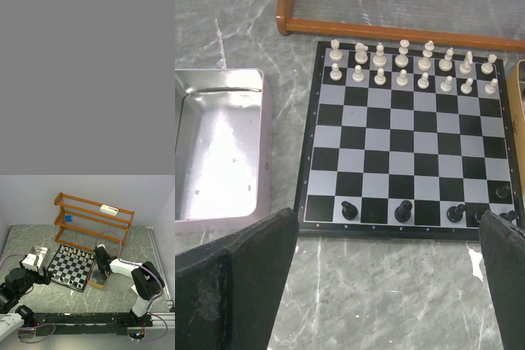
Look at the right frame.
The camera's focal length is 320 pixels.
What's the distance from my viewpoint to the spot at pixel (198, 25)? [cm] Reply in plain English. From where the picture was taken, the spot at pixel (198, 25) is about 50.7 centimeters away.
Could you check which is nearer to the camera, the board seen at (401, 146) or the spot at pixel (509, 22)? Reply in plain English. The nearer to the camera, of the board seen at (401, 146) and the spot at pixel (509, 22), is the board seen at (401, 146).
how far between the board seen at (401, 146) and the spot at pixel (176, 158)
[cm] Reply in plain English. A straight line from the board seen at (401, 146) to the spot at pixel (176, 158) would be 27.7 centimeters long.
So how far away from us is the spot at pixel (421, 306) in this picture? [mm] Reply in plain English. Looking through the camera, the spot at pixel (421, 306) is about 347 millimeters away.
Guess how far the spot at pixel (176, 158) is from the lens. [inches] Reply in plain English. From the lens, the spot at pixel (176, 158) is about 16.6 inches away.
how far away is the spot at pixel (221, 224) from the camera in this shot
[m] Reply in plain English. Measured from the camera, the spot at pixel (221, 224) is 0.363 meters away.
